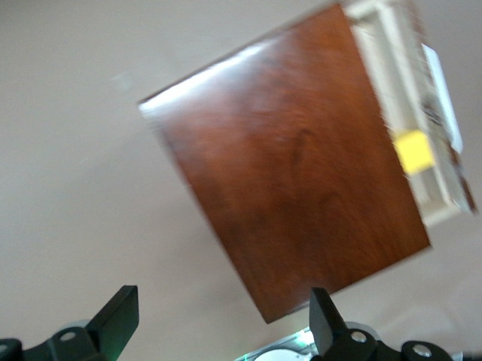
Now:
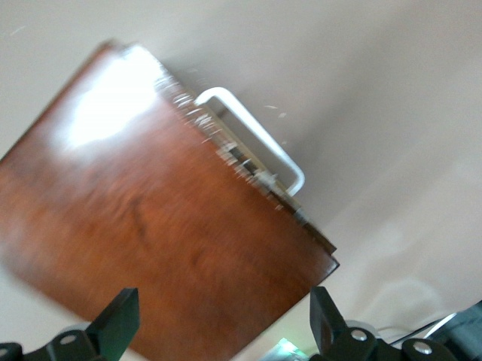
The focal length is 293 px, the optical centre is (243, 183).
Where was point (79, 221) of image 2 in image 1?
[251, 132]
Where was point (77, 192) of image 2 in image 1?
[262, 107]
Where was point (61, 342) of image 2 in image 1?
on the gripper
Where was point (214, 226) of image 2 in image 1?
[352, 175]
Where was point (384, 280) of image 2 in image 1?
[412, 300]
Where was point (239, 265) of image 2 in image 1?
[356, 217]
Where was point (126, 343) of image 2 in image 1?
on the gripper
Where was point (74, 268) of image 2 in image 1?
[227, 171]
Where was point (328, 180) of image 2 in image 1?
hidden
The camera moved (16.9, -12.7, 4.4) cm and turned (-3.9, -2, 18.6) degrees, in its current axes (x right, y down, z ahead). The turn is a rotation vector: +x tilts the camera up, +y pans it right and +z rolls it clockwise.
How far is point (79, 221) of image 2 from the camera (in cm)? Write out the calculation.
Match in image 1: (251, 132)
Lens distortion: small
Corrected for the turn = (251, 132) rotated by (3.9, 2, -18.6) degrees = (241, 110)
Shift in x = 241 - 79 = 162 px
Pixels from centre = 241 - 243 = -2 px
Depth = (focal length * move right - pixels from centre * move ahead) / shift = (293 * 16.9 - (-2) * 4.4) / 162 = (4951.7 - (-8.8)) / 162 = 4960.5 / 162 = 30.6 cm
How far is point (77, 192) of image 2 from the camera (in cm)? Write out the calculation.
Match in image 1: (262, 107)
Lens distortion: small
Corrected for the turn = (262, 107) rotated by (3.9, 2, -18.6) degrees = (244, 82)
Shift in x = 244 - 77 = 167 px
Pixels from centre = 244 - 243 = 1 px
Depth = (focal length * move right - pixels from centre * move ahead) / shift = (293 * 16.9 - 1 * 4.4) / 167 = (4951.7 - 4.4) / 167 = 4947.3 / 167 = 29.6 cm
